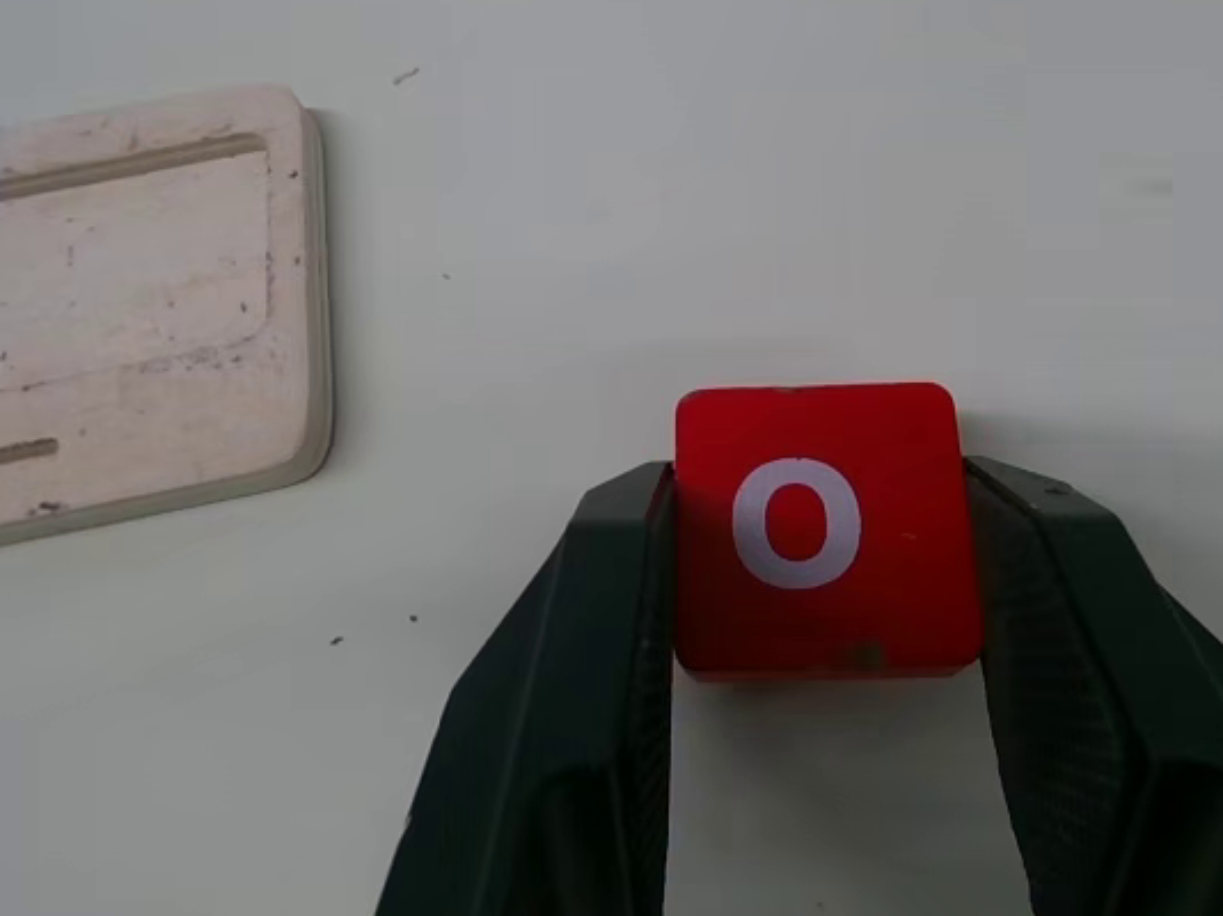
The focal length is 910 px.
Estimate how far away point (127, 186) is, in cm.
12.8
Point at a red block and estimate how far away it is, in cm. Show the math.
Position in the image: (827, 566)
Edge pixels: (820, 388), (830, 677)
Apparent size = √((830 - 820)² + (677 - 388)²) = 289 px
Physical size ≈ 2.9 cm
Depth = focal length × physical size / apparent size = 910 × 2.9 / 289 = 9.1 cm
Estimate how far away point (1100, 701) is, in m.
0.063
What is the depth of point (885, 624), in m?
0.088
